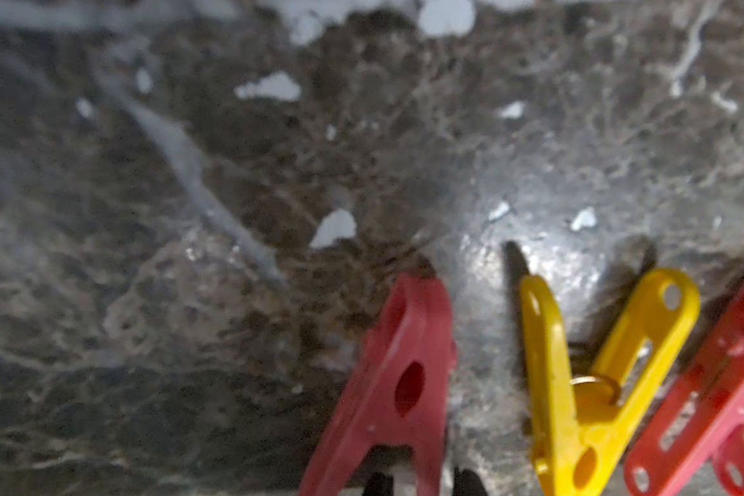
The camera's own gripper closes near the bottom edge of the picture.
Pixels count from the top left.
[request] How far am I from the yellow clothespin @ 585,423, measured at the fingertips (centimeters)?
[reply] 3.9 cm.
